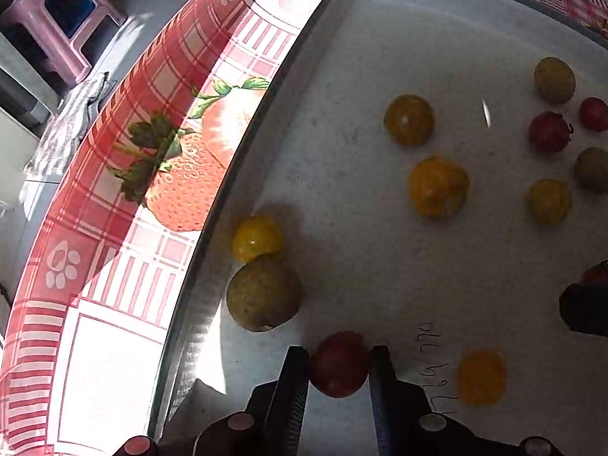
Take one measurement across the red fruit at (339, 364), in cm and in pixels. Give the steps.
Real size ≈ 2.4 cm
Endpoints: (339, 331), (339, 398)
Size in pixels = 398 − 331 = 67 px
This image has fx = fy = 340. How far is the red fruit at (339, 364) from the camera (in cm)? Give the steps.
Depth = focal length × real size ÷ size in pixels = 340 × 2.4 ÷ 67 = 12.2 cm
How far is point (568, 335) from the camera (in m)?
0.132
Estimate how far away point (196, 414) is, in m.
0.126
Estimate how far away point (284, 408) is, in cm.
8.6
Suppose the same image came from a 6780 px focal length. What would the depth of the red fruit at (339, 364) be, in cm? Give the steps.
Depth = focal length × real size ÷ size in pixels = 6780 × 2.4 ÷ 67 = 242.9 cm
